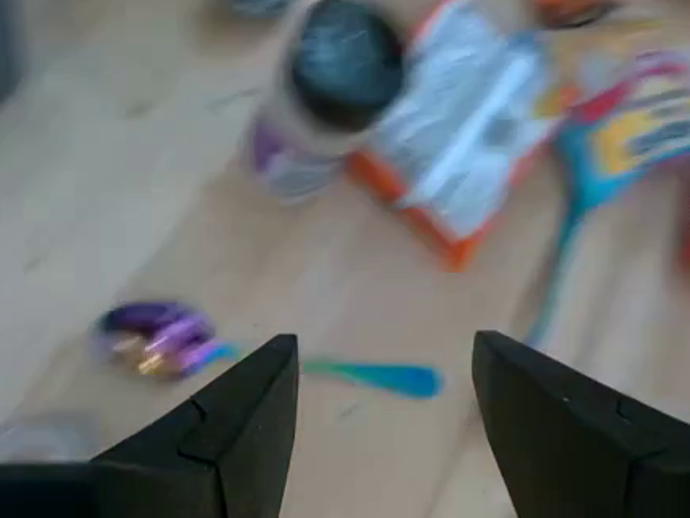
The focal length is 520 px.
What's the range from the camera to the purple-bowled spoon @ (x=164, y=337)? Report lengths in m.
0.218 metres

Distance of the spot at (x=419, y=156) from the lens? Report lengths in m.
0.270 metres

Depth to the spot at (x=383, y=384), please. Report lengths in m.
0.269 metres

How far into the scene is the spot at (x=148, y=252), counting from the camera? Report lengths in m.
0.242 metres

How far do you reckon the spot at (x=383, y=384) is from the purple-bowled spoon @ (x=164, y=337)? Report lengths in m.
0.114 metres

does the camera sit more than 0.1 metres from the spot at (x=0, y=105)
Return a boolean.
True

